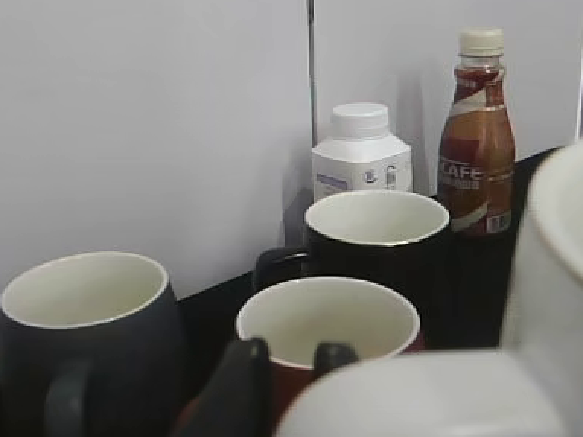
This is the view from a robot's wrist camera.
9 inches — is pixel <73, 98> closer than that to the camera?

No

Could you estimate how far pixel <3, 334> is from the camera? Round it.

13 inches

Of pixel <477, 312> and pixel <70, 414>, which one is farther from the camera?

Pixel <477, 312>

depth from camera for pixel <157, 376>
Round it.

13 inches

